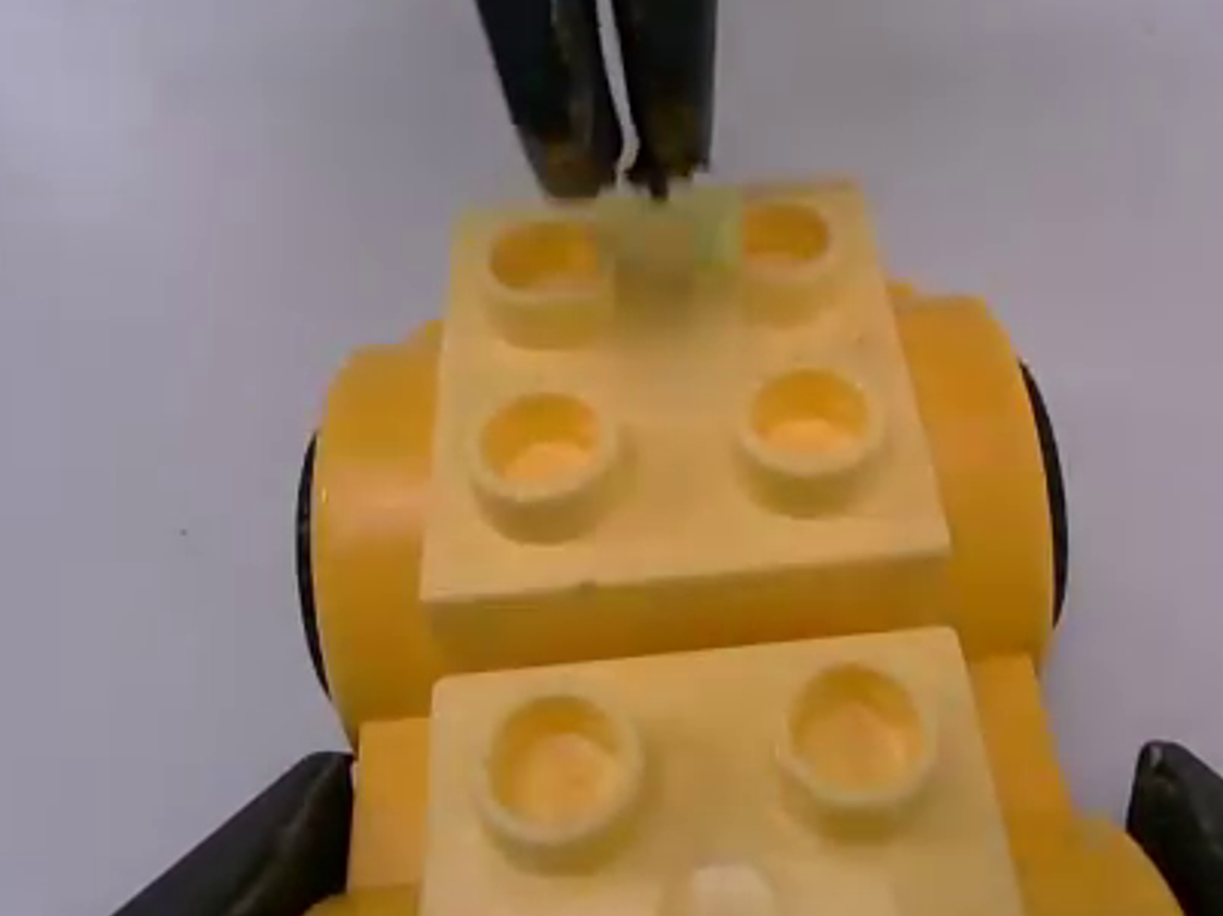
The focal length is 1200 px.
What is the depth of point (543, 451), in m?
0.09
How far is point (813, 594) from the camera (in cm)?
7.9
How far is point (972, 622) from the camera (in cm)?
9.2
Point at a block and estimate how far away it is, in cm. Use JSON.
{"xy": [719, 871], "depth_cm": 6.8}
